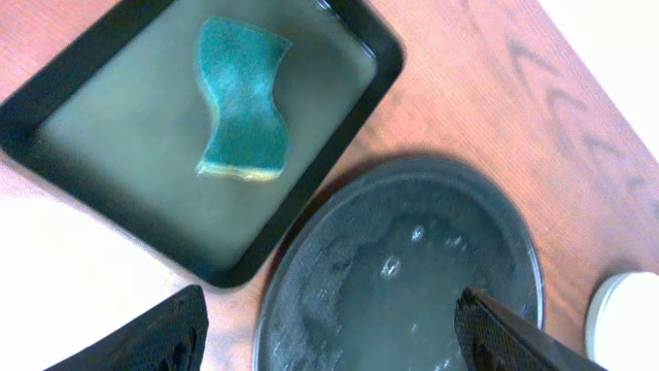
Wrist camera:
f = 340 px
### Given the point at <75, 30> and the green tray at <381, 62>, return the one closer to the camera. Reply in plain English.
That's the point at <75, 30>.

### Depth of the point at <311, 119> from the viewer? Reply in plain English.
About 31.4 cm from the camera.

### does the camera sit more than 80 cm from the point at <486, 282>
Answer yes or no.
no

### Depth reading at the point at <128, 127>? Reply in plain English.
Roughly 25.1 cm.

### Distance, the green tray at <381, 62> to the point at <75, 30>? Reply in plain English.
~25.7 cm

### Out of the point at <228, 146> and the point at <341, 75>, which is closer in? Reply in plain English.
The point at <228, 146> sits closer.

